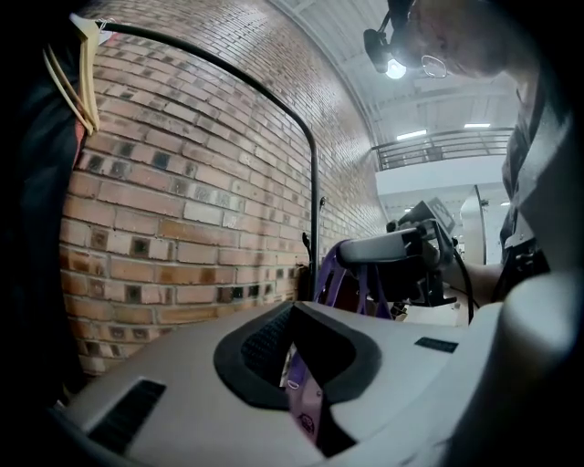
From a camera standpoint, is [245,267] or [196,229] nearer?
[196,229]

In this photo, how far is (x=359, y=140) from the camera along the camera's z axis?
2188 millimetres

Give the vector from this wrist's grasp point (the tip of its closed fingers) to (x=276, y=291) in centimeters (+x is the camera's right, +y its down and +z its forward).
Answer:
(-8.7, 20.4, 47.0)

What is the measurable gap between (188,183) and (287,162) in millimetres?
485

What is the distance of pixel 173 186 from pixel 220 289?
1.142 ft

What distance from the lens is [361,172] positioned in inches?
76.95

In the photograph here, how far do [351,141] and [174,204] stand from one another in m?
2.20

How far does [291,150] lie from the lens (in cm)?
69.5

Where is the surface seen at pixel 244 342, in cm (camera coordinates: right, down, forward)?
(-2.5, 5.5, 5.6)

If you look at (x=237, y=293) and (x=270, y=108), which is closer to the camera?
(x=237, y=293)

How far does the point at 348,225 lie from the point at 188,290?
1.30 metres

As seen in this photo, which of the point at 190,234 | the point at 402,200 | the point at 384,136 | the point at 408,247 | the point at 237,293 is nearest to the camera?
the point at 408,247

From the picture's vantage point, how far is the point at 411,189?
8.872 ft

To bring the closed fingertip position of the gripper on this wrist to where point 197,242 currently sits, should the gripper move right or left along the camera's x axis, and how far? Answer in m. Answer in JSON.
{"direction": "left", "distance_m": 0.295}

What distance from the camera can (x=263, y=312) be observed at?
91mm

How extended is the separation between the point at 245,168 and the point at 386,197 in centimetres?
384.7

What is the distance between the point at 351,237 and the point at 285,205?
3.195ft

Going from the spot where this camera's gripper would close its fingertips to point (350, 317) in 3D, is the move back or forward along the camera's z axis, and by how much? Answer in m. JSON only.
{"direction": "back", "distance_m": 0.030}

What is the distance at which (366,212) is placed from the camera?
195.6cm

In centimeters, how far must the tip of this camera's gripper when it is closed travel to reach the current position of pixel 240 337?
6.2

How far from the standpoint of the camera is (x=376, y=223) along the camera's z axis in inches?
105.54

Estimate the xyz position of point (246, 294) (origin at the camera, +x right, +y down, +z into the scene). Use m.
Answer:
(-0.176, 0.228, 0.475)

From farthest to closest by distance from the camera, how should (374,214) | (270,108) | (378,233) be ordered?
1. (378,233)
2. (374,214)
3. (270,108)

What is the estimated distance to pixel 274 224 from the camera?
0.59 meters

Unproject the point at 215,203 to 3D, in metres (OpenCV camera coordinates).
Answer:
(-0.252, -0.095, 0.406)

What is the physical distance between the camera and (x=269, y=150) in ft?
1.90

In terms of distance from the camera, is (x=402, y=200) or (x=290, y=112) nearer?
(x=290, y=112)
